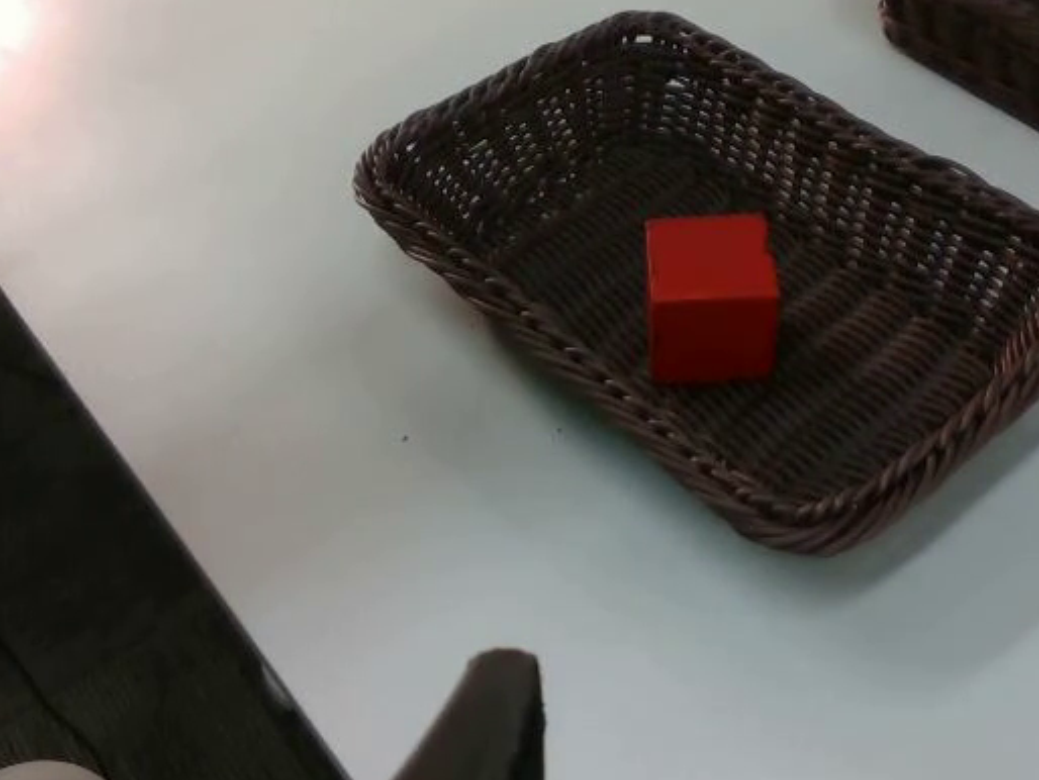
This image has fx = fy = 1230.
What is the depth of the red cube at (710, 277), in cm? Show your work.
Real span ≈ 6.8 cm
Edge pixels: (706, 217), (718, 382)
Span in the image = √((718 - 706)² + (382 - 217)²) = 165 px
Distance = focal length × real span / span in the image = 1230 × 6.8 / 165 = 50.7 cm
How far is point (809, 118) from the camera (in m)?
0.550
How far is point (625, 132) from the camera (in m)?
0.620
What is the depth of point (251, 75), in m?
0.703
